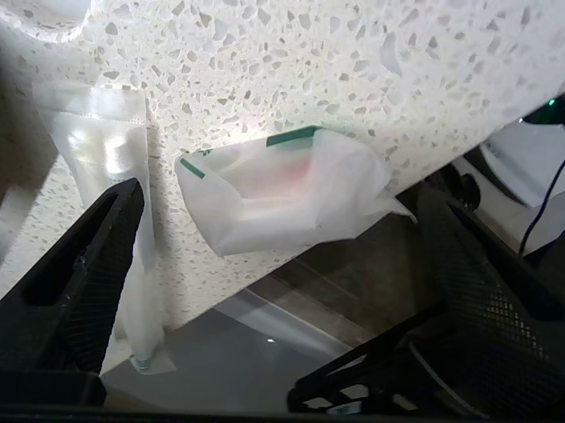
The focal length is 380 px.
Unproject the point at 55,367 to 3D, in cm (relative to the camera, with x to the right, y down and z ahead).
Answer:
(-4.1, 2.8, 6.5)

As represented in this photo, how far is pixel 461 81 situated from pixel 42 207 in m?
0.193

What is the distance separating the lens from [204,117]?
0.143 m

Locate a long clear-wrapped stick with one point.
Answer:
(107,147)

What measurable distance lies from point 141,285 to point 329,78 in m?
0.159

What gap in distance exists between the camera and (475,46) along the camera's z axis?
0.121m

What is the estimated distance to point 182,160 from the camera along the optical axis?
0.492 feet

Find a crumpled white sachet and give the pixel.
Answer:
(285, 194)

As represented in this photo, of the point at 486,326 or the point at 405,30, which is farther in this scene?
the point at 405,30

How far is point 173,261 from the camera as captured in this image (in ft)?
0.686

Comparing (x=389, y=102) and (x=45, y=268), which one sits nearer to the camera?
(x=45, y=268)

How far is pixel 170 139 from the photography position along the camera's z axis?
0.151 m

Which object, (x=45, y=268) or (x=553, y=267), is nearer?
(x=45, y=268)

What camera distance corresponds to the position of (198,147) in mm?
153

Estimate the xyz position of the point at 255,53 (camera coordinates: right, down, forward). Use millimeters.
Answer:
(-9, -52, 126)

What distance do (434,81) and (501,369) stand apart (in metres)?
0.089

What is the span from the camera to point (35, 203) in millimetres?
185

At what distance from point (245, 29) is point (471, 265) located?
0.093 meters

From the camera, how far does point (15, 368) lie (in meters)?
0.058
